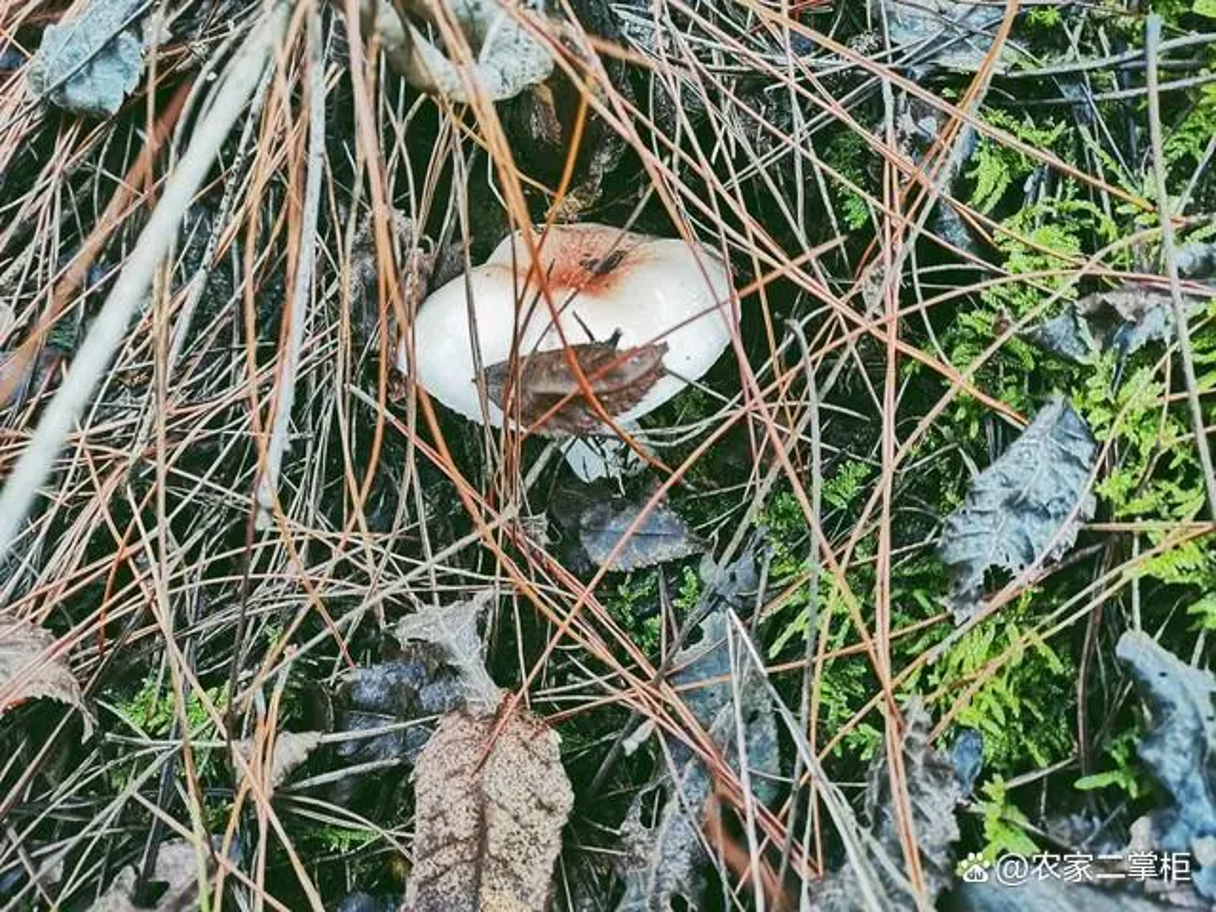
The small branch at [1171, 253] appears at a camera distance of 34.6 cm.
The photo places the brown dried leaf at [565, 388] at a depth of 37.2 cm.
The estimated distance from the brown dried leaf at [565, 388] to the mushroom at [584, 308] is 1.9 cm.
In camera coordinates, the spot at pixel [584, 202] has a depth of 41.5 cm.
